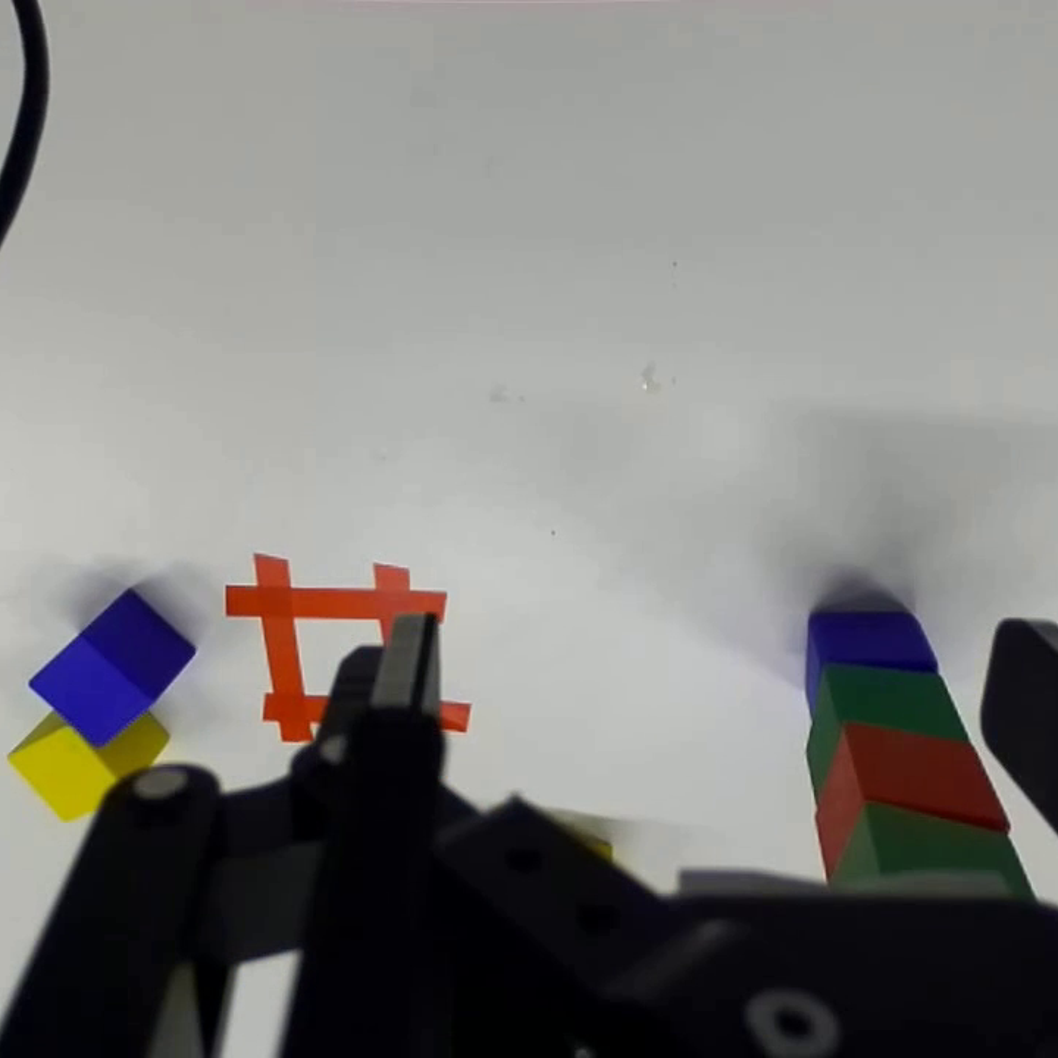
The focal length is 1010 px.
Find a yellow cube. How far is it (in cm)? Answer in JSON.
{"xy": [74, 769], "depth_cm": 52.8}
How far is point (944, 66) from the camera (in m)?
0.39
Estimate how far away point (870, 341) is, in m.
0.43
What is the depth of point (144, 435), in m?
0.50
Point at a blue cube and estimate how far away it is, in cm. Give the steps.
Position in the image: (106, 678)
Opposite edges: (80, 635), (152, 706)
Size in the image = √((152 − 80)² + (706 − 635)²) = 101 px
True size ≈ 5.0 cm
Depth = focal length × true size / size in the image = 1010 × 5.0 / 101 = 50.0 cm
